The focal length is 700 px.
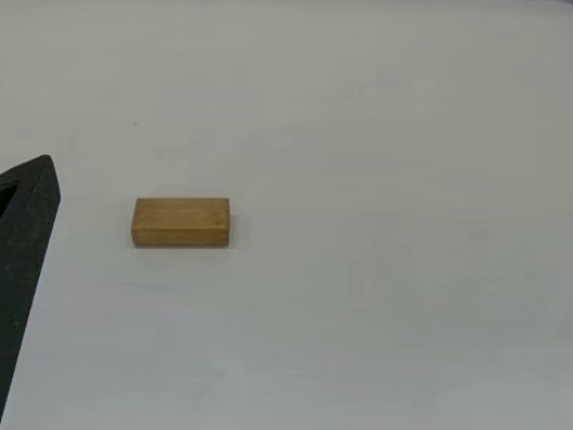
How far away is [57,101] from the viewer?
1.618 feet

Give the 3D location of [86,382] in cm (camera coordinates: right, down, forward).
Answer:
(-9.5, 7.9, 32.7)

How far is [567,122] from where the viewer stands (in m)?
0.50

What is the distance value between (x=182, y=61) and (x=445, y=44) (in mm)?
212

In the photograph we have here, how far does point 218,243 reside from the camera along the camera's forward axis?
1.291 feet

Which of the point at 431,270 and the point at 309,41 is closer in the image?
the point at 431,270

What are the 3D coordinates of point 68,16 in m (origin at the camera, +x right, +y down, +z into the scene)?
(-0.187, -0.170, 0.588)

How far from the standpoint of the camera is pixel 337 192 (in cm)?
43.2

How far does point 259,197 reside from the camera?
42.6 cm

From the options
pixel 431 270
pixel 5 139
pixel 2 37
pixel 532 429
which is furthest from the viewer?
pixel 2 37

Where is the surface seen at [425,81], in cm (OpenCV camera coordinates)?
(10.3, -10.0, 52.7)

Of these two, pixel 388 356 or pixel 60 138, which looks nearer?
pixel 388 356

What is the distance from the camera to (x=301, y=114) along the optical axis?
491 millimetres

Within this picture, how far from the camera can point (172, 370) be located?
33.4 cm

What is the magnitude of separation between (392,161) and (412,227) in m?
0.06

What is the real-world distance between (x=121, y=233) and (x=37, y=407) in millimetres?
115

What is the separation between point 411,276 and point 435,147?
0.12 meters

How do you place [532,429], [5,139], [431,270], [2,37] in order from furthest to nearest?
[2,37]
[5,139]
[431,270]
[532,429]

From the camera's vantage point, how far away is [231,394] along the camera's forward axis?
0.33m

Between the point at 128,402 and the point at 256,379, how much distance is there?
0.06 meters

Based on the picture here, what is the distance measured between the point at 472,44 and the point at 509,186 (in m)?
0.17

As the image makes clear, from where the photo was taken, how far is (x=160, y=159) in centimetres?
44.9
